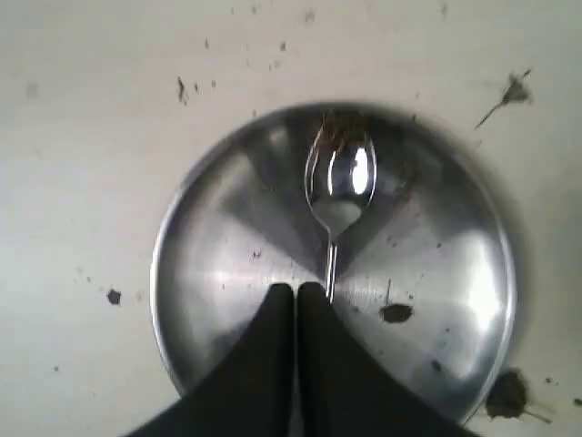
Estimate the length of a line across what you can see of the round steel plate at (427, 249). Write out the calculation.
True size ≈ 20.4 cm
Edge pixels: (157, 237), (513, 272)
Size in the image = √((513 - 157)² + (272 - 237)²) = 358 px
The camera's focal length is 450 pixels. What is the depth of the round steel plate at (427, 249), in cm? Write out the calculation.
Depth = focal length · true size / size in the image = 450 · 20.4 / 358 = 25.6 cm
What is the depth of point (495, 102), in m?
0.258
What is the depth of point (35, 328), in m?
0.272
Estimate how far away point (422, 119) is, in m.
0.260
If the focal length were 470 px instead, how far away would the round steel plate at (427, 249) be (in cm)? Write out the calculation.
Depth = focal length · true size / size in the image = 470 · 20.4 / 358 = 26.8 cm
